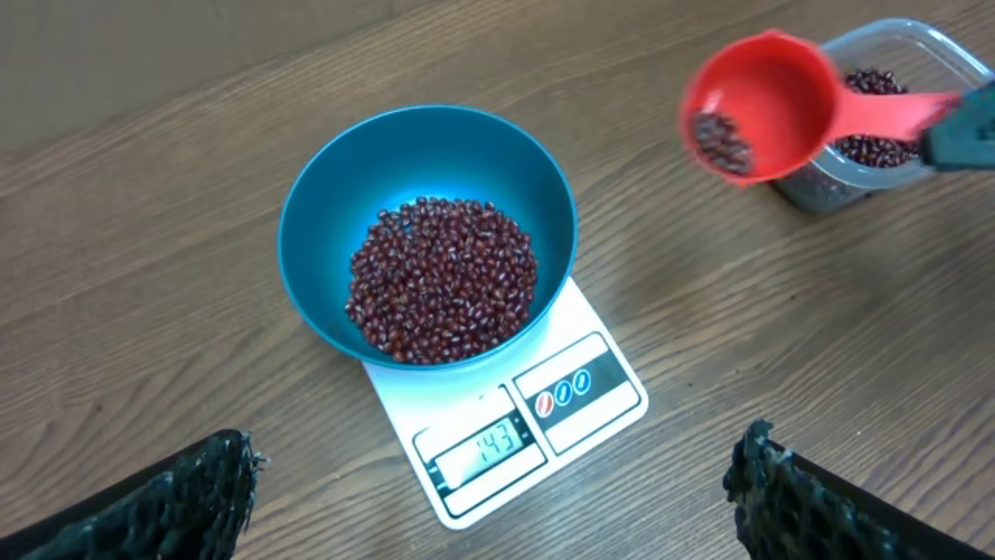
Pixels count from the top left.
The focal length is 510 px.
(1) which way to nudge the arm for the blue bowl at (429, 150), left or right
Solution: Left, no doubt.
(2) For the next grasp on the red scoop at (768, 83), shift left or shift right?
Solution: It's right for the red scoop at (768, 83).
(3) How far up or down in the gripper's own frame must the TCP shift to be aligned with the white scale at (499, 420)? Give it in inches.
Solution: Move the gripper 5.8 inches down.
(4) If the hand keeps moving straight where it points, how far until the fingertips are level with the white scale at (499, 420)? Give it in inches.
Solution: Approximately 7.0 inches.
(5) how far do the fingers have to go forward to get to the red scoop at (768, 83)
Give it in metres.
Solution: The red scoop at (768, 83): 0.167 metres.
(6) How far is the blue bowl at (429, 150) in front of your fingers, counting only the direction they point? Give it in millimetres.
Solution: Around 273 millimetres forward.
